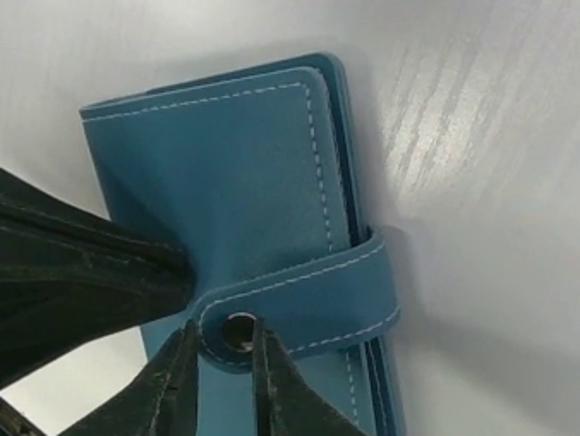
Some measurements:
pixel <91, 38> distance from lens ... 19.3 cm
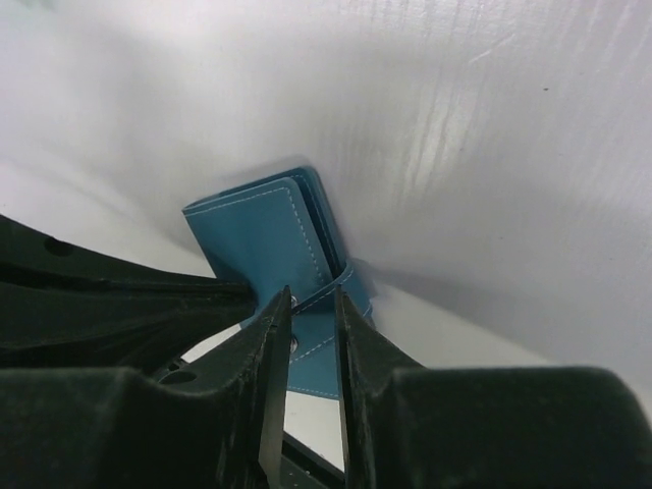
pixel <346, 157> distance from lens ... 14.7 cm
